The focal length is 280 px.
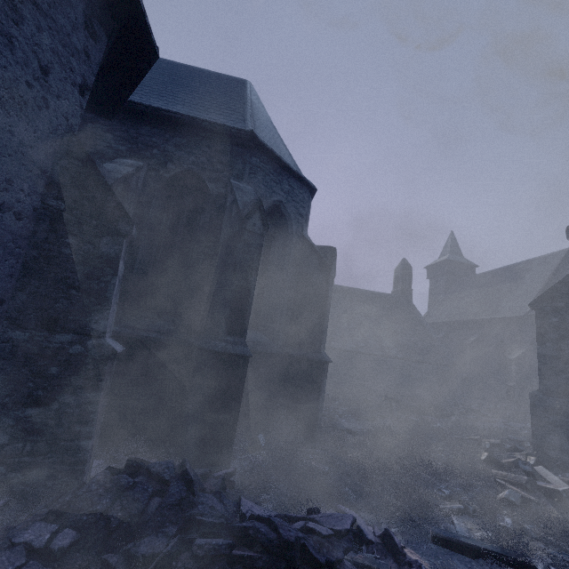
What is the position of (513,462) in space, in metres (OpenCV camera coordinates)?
(5.49, 4.28, 6.82)

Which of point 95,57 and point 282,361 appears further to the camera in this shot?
point 282,361

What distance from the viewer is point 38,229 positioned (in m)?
3.80

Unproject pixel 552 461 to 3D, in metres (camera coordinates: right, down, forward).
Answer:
(6.94, 4.59, 7.36)

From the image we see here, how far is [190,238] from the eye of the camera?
274 inches

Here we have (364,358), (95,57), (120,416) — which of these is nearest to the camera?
(95,57)

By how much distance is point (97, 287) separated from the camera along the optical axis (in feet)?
13.2

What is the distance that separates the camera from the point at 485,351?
24.1 m

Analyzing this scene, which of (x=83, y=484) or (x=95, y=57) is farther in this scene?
(x=95, y=57)

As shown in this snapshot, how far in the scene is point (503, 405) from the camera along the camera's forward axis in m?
20.0

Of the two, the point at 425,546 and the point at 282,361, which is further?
the point at 282,361

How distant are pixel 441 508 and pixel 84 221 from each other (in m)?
7.28

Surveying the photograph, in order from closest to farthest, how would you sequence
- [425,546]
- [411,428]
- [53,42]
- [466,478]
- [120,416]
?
[53,42], [425,546], [120,416], [466,478], [411,428]

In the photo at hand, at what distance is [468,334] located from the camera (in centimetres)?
2620

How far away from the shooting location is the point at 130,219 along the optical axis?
4.28 meters

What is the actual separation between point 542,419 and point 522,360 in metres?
16.0

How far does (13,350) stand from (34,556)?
2247 mm

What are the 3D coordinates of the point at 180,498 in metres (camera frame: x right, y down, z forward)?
(-1.25, 2.55, 3.40)

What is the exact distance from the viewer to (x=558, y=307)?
8016 mm

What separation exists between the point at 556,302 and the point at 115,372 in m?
11.3

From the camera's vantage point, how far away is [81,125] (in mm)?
6664

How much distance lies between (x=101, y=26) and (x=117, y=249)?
3538 mm

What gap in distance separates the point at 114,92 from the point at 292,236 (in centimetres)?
521
